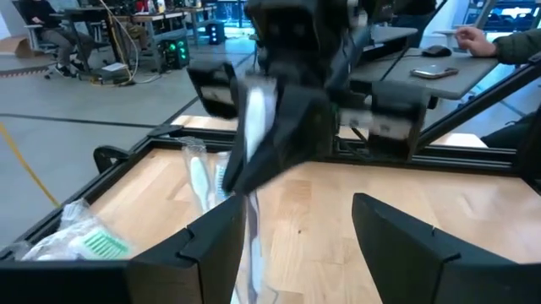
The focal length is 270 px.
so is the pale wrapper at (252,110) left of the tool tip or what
Yes.

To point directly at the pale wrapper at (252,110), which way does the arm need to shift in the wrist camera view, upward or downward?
Up.

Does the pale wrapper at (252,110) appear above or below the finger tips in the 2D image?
Above.

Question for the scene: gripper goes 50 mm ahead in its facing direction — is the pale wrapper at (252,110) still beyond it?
Yes.

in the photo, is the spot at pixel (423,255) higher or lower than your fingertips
Lower.

